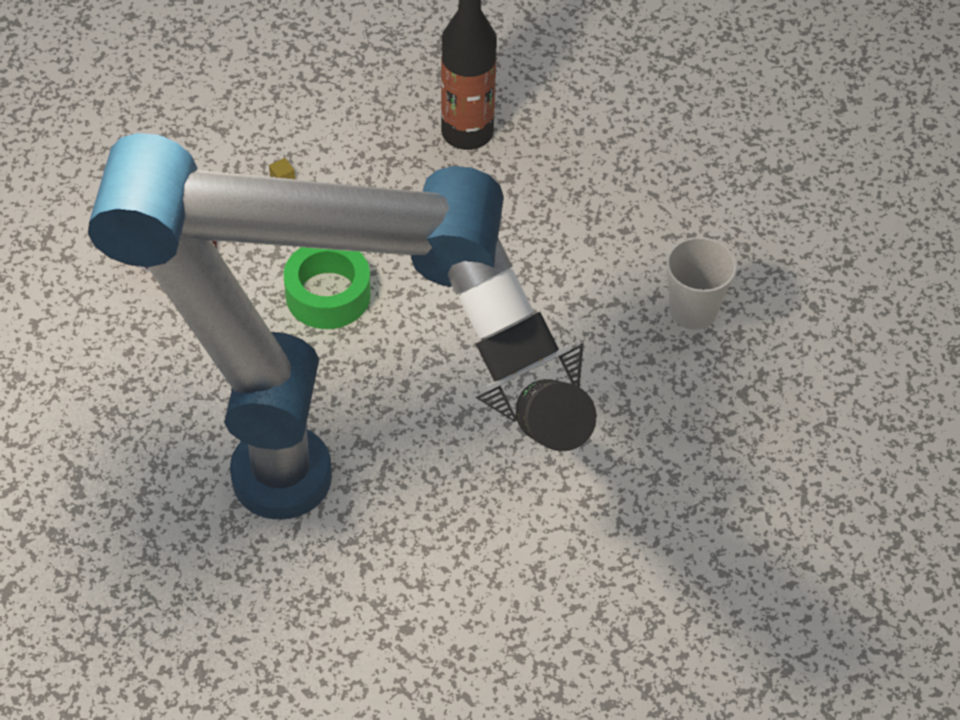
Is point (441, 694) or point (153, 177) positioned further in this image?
point (441, 694)

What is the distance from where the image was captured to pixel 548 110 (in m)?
3.005

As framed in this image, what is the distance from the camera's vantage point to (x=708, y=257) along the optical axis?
2759mm

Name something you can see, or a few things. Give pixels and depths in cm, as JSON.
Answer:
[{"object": "cup", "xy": [698, 280], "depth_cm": 279.4}]

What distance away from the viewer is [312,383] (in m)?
2.468

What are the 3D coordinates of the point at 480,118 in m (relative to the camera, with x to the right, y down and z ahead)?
(0.001, -0.339, 2.909)

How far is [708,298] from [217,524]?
0.698 m

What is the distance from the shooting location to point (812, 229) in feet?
9.458

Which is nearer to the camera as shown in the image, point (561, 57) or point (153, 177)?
point (153, 177)

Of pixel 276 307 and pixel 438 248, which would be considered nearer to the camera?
pixel 438 248

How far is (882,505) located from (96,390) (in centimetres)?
102.2

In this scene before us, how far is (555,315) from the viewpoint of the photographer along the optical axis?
2.787 metres

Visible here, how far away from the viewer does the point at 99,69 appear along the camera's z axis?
3036mm

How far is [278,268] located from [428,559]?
19.74 inches

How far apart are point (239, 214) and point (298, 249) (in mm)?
555

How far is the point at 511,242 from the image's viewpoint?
2860mm

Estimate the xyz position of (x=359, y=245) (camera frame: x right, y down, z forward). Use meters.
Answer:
(-0.135, -0.129, 2.329)

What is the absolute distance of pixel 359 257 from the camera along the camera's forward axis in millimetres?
2778
